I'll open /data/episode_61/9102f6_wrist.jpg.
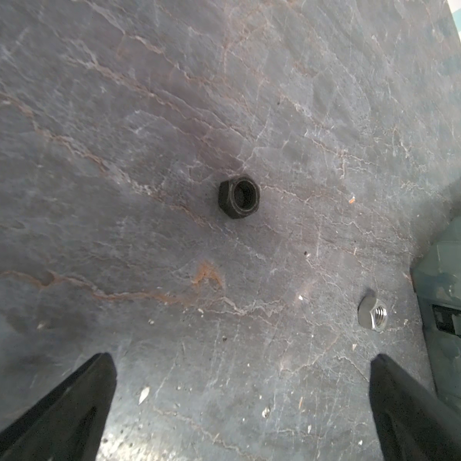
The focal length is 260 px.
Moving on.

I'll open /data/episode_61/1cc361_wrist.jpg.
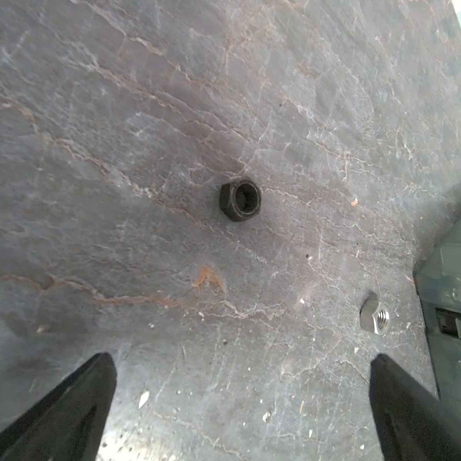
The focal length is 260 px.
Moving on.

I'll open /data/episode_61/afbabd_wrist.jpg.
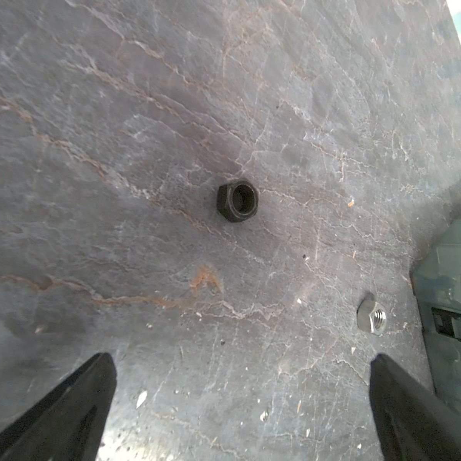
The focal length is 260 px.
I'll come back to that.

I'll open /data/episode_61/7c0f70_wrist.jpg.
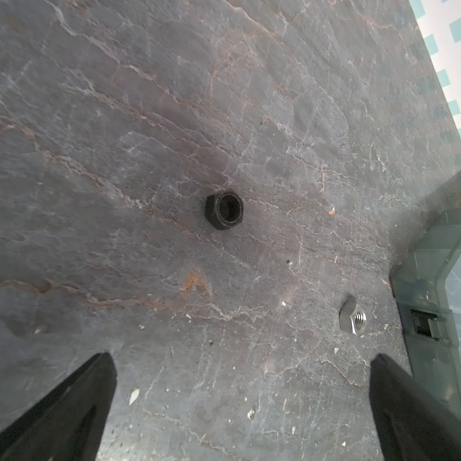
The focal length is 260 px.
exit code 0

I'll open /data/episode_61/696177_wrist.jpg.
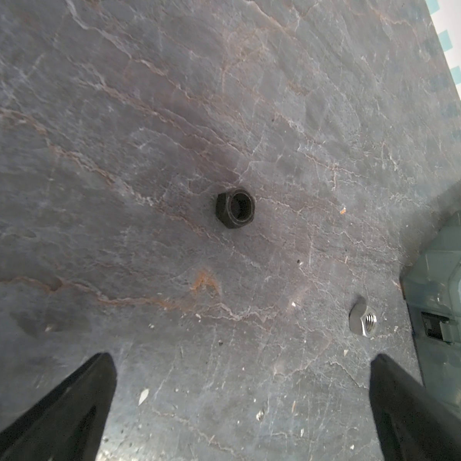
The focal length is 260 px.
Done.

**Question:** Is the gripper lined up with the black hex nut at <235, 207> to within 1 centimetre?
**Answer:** no

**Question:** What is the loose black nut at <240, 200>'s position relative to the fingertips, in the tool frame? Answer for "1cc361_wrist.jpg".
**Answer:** 0.2 centimetres to the right, then 3.4 centimetres up, then 7.1 centimetres forward

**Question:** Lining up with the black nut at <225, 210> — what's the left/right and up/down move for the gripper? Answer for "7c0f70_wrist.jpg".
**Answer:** 0.7 centimetres to the left, then 2.4 centimetres up

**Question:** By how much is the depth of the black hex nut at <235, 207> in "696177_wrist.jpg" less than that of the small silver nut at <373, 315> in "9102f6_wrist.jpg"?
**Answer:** 5.2 centimetres

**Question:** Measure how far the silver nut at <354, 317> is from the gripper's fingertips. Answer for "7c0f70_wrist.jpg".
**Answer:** ~16.3 centimetres

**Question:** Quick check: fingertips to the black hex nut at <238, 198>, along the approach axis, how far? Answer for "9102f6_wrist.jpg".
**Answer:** ~7.4 centimetres

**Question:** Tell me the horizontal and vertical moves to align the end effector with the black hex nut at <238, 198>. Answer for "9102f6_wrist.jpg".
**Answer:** 0.2 centimetres to the right, then 3.4 centimetres up

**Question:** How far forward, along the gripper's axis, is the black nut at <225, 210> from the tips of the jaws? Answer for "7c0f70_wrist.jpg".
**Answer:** ~8.2 centimetres

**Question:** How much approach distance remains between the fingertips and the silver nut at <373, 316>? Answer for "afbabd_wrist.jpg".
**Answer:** ~9.1 centimetres

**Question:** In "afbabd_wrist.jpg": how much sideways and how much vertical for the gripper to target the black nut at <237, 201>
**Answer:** 0.1 centimetres to the right, then 3.3 centimetres up

